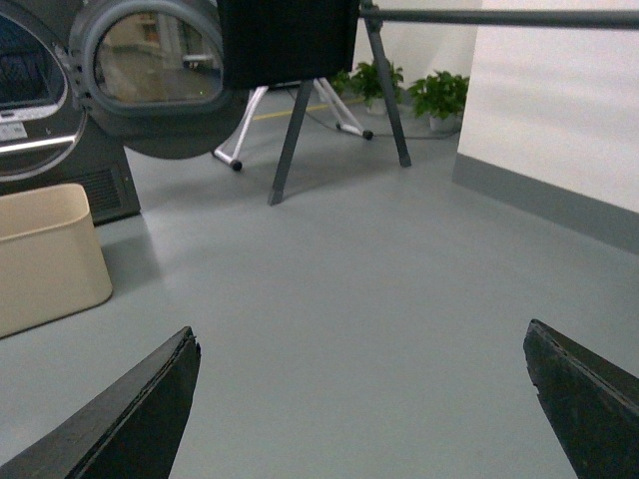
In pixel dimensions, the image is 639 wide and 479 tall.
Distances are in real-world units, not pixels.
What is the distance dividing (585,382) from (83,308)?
1.057m

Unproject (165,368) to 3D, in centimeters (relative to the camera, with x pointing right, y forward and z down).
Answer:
(-3.2, 8.2, 2.6)

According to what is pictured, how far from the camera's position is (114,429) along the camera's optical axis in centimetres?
6.6

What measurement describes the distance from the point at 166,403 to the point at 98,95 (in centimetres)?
121.0

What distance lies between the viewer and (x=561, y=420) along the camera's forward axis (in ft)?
0.281

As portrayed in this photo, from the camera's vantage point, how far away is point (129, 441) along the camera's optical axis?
0.229 ft

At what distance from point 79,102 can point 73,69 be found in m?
0.085

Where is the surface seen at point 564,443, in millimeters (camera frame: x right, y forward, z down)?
(53, 85, 43)

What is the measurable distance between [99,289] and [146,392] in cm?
99.6

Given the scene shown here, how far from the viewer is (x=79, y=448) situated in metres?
0.062

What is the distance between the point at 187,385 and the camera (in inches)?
3.62

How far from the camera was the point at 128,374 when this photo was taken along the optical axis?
0.078 meters

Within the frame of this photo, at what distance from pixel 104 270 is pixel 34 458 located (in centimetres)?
100.3

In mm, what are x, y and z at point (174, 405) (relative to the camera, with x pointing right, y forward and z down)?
(-31, 85, 35)

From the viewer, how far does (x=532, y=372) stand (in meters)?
0.096

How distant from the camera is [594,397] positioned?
7.6 cm

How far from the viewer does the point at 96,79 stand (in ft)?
3.482
